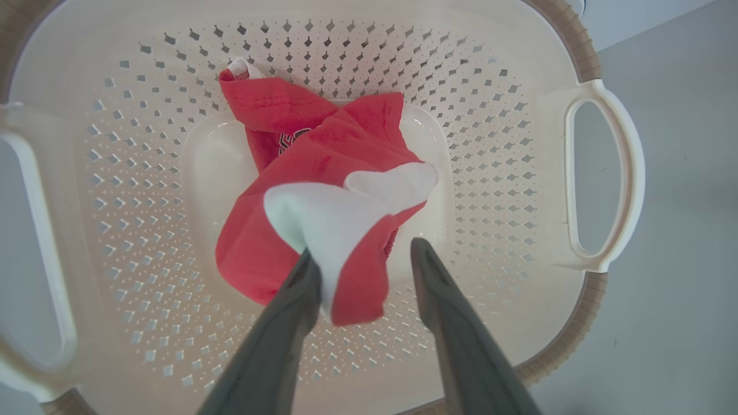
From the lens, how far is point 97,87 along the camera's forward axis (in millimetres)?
150

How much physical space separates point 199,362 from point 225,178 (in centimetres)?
14.1

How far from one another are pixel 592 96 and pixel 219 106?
24.4 centimetres

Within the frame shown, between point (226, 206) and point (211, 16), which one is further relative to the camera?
point (226, 206)

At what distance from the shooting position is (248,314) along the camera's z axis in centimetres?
23.0

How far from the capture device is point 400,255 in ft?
0.857

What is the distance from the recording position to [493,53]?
0.518ft

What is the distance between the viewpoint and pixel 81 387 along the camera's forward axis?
0.431 ft

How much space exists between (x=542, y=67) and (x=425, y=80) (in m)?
0.078

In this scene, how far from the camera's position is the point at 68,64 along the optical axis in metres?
0.129

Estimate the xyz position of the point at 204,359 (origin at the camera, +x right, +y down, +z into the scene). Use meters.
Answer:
(-0.113, 0.109, 0.187)

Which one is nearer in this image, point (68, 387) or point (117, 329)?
point (68, 387)

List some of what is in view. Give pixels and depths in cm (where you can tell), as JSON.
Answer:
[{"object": "basket", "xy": [490, 143], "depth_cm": 19.0}, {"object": "red-and-white garment", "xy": [323, 168]}]

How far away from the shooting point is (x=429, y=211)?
0.255m

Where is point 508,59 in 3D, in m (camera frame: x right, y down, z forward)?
(0.078, -0.080, 0.155)

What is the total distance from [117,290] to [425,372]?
20.4cm

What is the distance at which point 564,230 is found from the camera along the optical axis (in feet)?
0.517

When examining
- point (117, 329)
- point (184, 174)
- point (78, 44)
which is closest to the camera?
point (78, 44)
